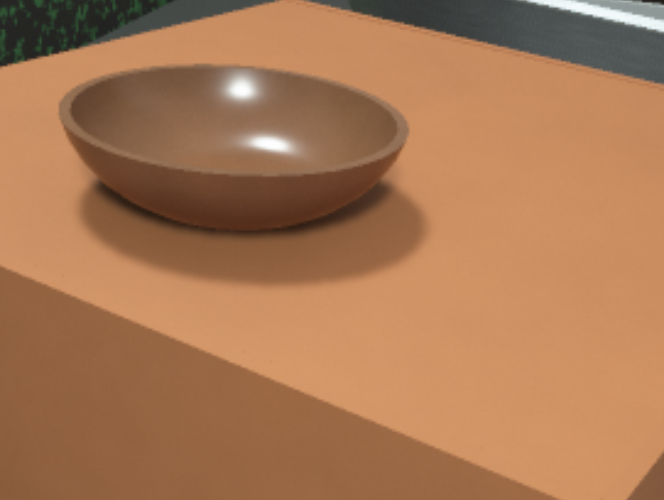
the bowl @ (231,136) camera range - 0.351 m
closer to camera (the spot at (638,278) vs the spot at (241,121)) - the spot at (638,278)
Euclidean distance the bowl @ (231,136) to the spot at (241,121) - 0.006 m
direct distance the spot at (341,261)–the spot at (268,143) - 0.068 m
the spot at (547,349) → the spot at (638,278) length - 0.052 m
range to the spot at (268,143) - 0.350 m
distance from camera to the spot at (126,488) - 0.275 m
the spot at (341,261) distance from viewpoint - 0.295 m
